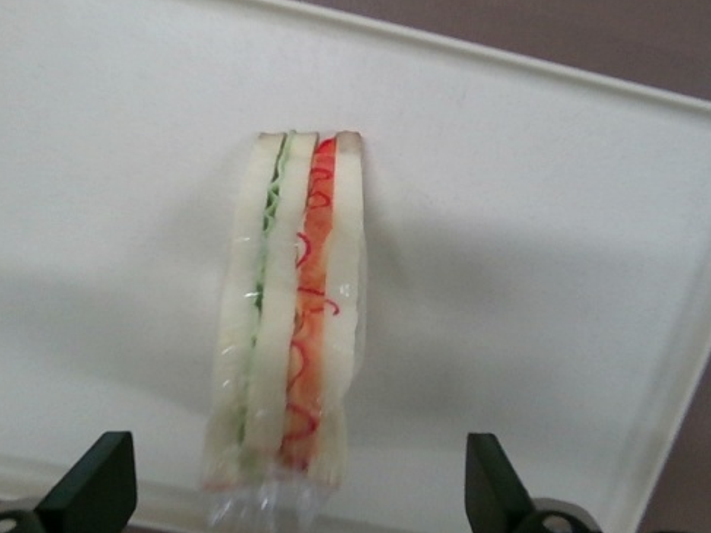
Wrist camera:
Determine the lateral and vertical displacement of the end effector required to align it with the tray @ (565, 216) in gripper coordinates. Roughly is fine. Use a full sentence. To line the gripper up with the tray @ (565, 216) in its own frame, it should move 0.12m right and 0.05m up.
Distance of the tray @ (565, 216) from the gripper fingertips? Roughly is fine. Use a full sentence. The tray @ (565, 216) sits 0.17m from the gripper's fingertips.
